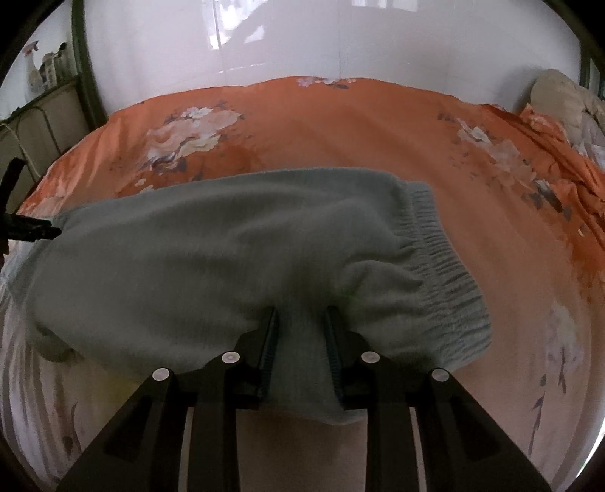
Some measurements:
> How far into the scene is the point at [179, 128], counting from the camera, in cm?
35.2 centimeters.
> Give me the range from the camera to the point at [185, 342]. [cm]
10.9 centimeters.
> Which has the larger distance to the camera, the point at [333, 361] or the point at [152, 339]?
The point at [152, 339].
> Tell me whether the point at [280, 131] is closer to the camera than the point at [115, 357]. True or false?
False.
